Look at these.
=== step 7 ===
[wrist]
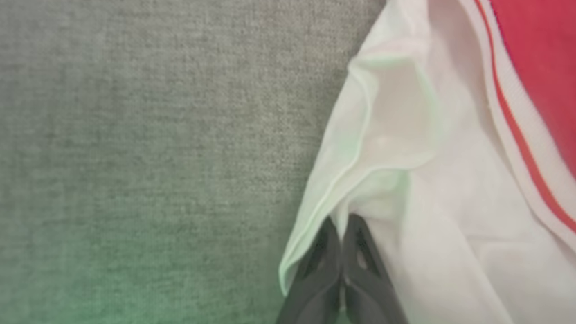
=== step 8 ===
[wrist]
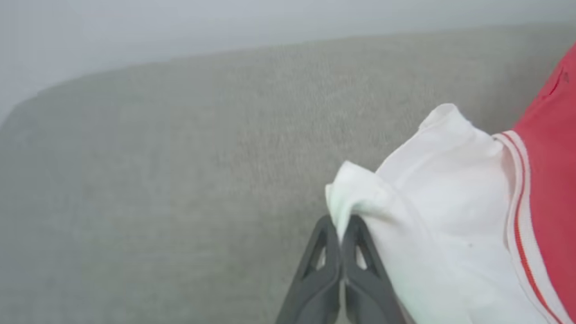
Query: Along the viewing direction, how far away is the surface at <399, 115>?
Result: 10.6 inches.
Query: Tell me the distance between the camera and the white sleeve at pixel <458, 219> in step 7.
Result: 3.7 inches.
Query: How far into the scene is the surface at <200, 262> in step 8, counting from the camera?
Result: 9.0 inches.
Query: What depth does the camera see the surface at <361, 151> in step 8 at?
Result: 10.0 inches.
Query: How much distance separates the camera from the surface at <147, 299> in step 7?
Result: 3.3 inches.
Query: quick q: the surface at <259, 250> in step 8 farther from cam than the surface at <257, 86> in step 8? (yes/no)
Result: No.
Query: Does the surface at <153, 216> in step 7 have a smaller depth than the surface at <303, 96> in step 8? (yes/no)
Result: Yes.
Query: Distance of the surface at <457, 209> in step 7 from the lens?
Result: 3.7 inches.
